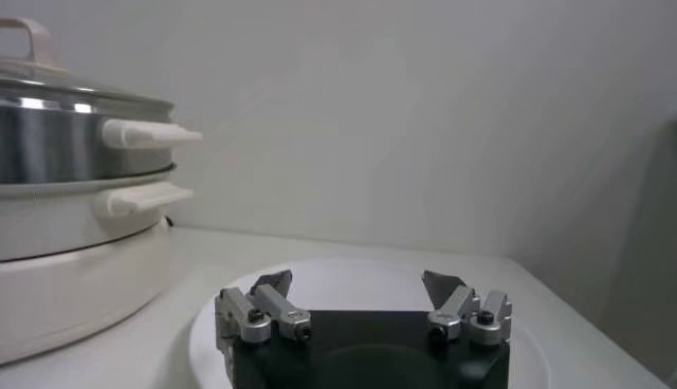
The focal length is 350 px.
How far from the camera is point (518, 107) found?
59.6 cm

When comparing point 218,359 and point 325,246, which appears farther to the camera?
point 325,246

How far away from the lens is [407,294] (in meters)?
0.428

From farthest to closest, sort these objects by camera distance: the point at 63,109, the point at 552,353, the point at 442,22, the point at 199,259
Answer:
1. the point at 442,22
2. the point at 199,259
3. the point at 552,353
4. the point at 63,109

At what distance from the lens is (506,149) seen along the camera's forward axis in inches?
24.06

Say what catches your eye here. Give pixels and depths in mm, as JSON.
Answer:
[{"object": "pot", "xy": [62, 137], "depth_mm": 261}]

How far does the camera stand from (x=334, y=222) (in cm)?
65.0

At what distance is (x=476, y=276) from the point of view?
0.542 metres

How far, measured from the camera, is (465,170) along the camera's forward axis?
2.039 feet

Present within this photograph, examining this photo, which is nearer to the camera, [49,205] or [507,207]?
[49,205]

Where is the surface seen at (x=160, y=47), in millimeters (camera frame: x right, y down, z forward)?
(-325, -265, 613)

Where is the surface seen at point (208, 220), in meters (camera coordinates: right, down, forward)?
(-0.255, 0.047, 0.661)

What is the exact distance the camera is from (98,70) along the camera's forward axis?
2.057 feet

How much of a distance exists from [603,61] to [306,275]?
23.52 inches

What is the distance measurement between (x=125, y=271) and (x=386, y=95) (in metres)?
0.466

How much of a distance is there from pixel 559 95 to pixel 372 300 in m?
0.479

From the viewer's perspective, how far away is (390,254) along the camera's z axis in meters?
0.610

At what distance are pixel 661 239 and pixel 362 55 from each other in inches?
25.11
